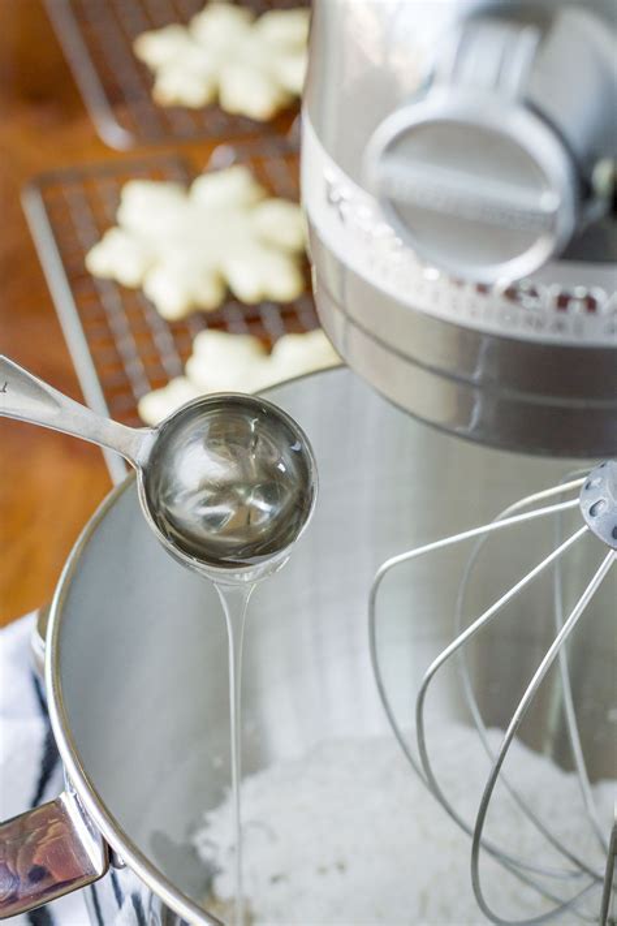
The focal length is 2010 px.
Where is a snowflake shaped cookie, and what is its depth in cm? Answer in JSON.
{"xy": [203, 244], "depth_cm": 80.1}
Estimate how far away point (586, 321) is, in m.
0.448
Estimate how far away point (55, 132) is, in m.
0.850
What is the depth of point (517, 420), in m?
0.463
